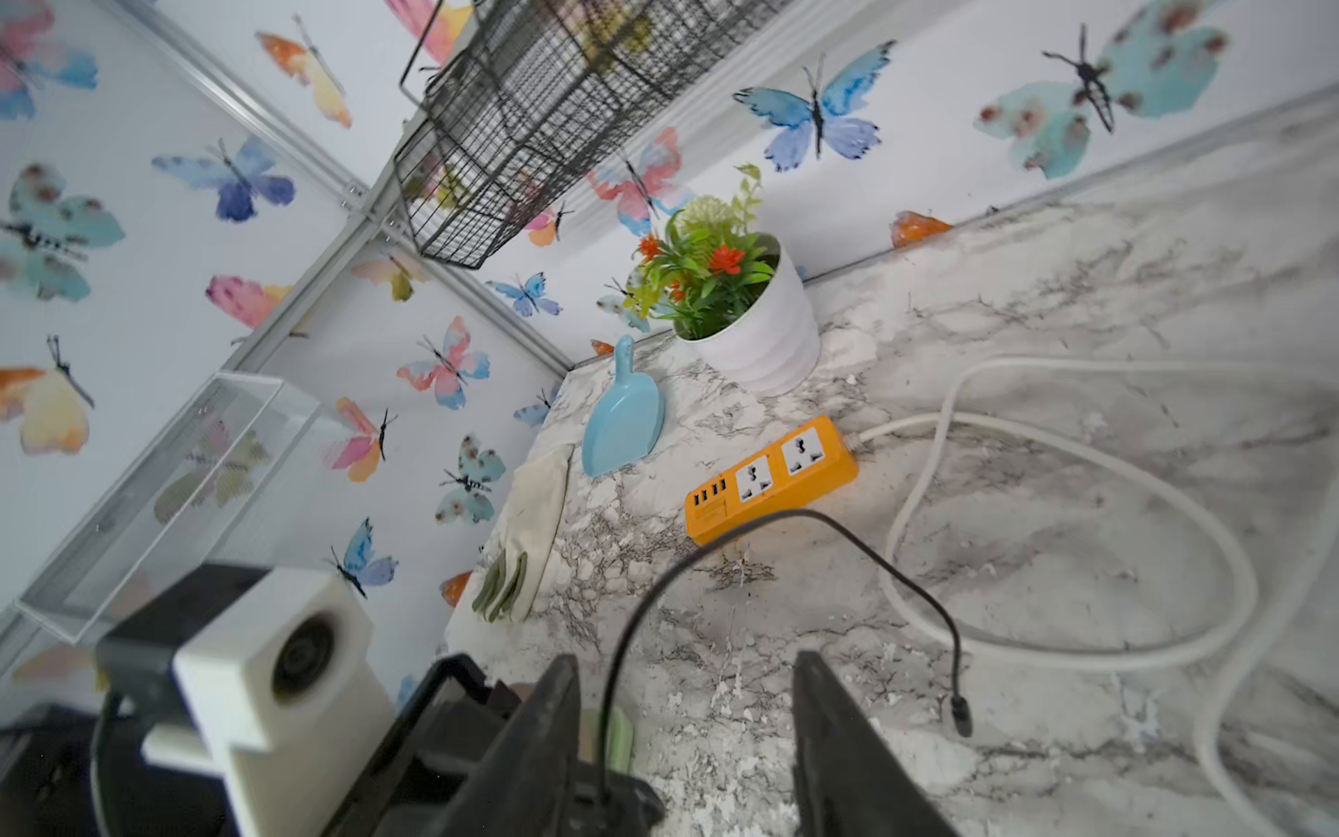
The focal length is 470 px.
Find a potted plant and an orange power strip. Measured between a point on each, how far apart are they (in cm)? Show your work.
Potted plant: at (718, 280), depth ~ 40.3 cm
Orange power strip: at (802, 466), depth ~ 38.8 cm
Offset across the image ~ 16.2 cm
Depth offset = 40.3 - 38.8 = 1.5 cm
Total distance = sqrt(offset across the image**2 + depth offset**2) = sqrt(16.2**2 + 1.5**2) = 16.3 cm
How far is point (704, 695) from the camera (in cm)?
37.2
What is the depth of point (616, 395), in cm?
69.1
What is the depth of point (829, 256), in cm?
55.6
